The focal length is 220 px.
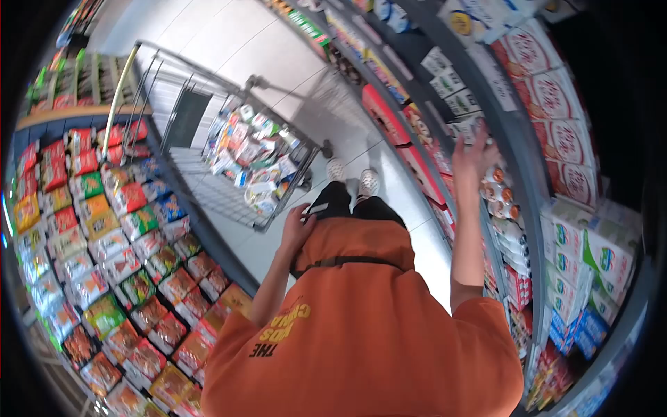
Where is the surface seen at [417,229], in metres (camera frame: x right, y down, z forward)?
(0.630, 0.113, 1.465)

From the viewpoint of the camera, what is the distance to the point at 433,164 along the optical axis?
76.5cm

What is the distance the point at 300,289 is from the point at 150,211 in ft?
4.916

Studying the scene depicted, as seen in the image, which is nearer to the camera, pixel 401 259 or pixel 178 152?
pixel 401 259

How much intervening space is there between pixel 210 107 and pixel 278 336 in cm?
94.4

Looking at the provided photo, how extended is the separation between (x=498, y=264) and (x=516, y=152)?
52.8 cm

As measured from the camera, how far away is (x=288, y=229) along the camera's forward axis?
0.530m

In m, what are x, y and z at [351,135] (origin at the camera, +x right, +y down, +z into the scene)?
(0.126, -0.478, 1.258)

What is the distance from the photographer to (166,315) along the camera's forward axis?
952mm

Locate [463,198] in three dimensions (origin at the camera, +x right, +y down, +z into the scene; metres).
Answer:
(0.252, -0.028, 0.353)

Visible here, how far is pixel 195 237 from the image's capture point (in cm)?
145.8

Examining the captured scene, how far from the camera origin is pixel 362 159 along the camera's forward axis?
1306mm

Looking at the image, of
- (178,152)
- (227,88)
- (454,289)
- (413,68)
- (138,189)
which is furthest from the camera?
(178,152)

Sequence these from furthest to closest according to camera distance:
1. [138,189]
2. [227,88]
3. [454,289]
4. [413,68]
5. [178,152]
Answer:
[178,152]
[138,189]
[227,88]
[413,68]
[454,289]

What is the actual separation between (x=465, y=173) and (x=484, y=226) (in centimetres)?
31.7

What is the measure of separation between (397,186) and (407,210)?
0.190 metres

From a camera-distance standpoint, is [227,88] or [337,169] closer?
[227,88]

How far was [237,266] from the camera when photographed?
1.681 meters

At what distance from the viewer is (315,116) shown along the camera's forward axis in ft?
4.071

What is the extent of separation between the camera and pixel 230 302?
53.46 inches

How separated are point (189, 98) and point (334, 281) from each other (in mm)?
876

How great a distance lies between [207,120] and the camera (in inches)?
31.33
